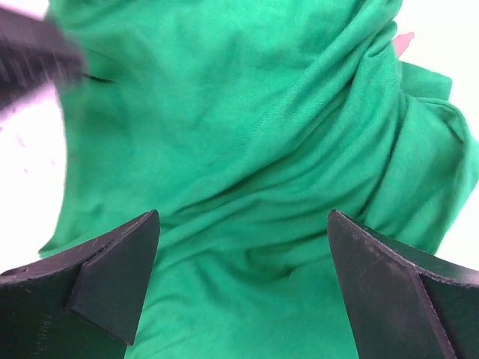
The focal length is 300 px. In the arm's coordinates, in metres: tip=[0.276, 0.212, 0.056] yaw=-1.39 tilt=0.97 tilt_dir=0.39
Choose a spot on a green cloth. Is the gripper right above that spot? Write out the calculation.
Green cloth: at (247, 173)
Spot straight below the gripper: (258, 216)
Gap right in the image ≈ -0.004 m
Gap up in the image ≈ 0.026 m
Image right, in the arm's axes = (cos(yaw), sin(yaw)) = (cos(-1.39), sin(-1.39)) = (0.180, -0.984)
Image up, in the arm's axes = (-sin(yaw), cos(yaw)) = (0.984, 0.180)
Move = gap right · image right + gap up · image up = -0.004 · (0.180, -0.984) + 0.026 · (0.984, 0.180) = (0.025, 0.009) m
Goal = tip + move = (0.276, 0.212) + (0.025, 0.009) = (0.301, 0.221) m
Distance to move = √(0.025² + 0.009²) = 0.027 m
Lined up (within 0.02 m)? 0.027 ≥ 0.02, so no
